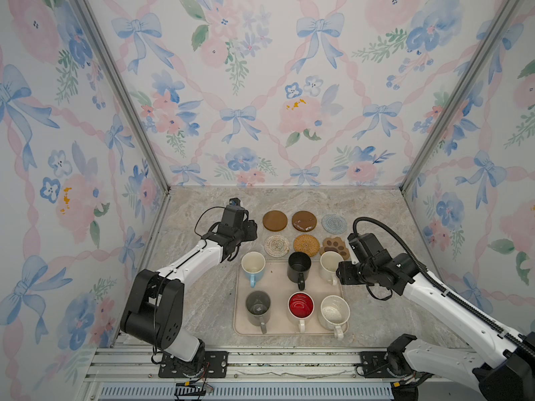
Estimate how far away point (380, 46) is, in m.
0.802
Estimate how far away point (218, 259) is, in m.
0.625
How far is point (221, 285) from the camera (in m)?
0.918
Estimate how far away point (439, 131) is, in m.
0.988
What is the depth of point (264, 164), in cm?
116.7
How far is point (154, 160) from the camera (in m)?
1.110
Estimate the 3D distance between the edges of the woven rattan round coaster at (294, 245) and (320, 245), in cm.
10.6
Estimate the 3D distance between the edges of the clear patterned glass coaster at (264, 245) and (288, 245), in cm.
9.9
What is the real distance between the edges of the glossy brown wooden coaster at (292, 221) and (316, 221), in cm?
10.8
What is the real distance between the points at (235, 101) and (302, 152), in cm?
35.9
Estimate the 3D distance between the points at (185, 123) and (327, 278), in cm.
82.6
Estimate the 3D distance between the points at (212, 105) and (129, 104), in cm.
29.7
